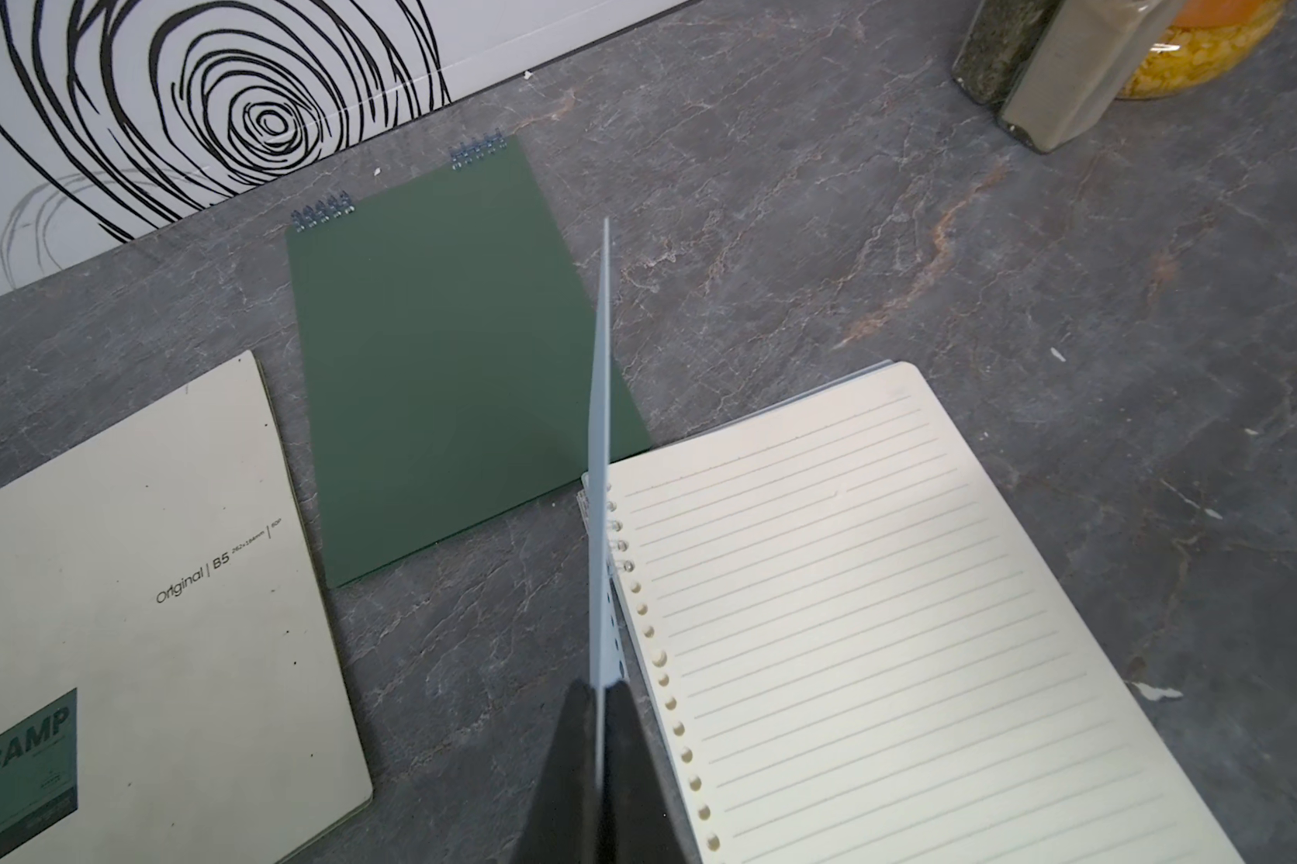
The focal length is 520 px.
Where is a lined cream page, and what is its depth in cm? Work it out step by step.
Location: (894, 703)
Endpoints: (671, 750), (1074, 610)
Apparent size = √((1074 − 671)² + (750 − 610)²) = 427 px
Physical size ≈ 18.7 cm
Distance = focal length × physical size / apparent size = 520 × 18.7 / 427 = 22.8 cm
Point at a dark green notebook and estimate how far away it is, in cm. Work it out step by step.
Location: (444, 309)
Endpoints: (309, 409), (586, 297)
Apparent size = √((586 − 309)² + (409 − 297)²) = 299 px
Physical size ≈ 18.6 cm
Distance = focal length × physical size / apparent size = 520 × 18.6 / 299 = 32.3 cm
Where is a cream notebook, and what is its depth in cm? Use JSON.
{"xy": [169, 739], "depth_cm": 25.2}
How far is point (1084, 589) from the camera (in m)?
0.232
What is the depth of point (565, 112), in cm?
41.4
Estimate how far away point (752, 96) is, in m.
0.392
